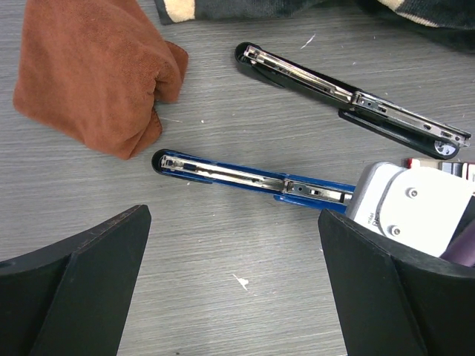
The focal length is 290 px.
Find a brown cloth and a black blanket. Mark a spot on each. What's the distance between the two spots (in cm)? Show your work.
Brown cloth: at (98, 64), depth ≈ 25.0 cm
Black blanket: at (446, 21), depth ≈ 26.5 cm
Gap in the image plane ≈ 31.6 cm
Depth gap = 26.5 - 25.0 = 1.5 cm
Distance = sqrt(gap in the image plane^2 + depth gap^2) = sqrt(31.6^2 + 1.5^2) = 31.6 cm
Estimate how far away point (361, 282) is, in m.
0.100
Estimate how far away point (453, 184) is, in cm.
13.2
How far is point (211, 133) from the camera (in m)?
0.334
